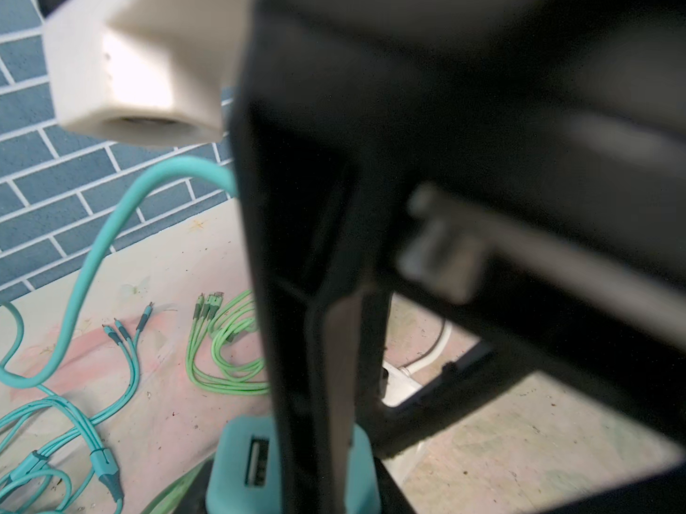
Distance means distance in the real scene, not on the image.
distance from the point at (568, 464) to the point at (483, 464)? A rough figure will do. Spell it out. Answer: Five centimetres
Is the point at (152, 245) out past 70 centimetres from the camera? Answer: Nope
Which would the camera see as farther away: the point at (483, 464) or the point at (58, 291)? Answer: The point at (58, 291)
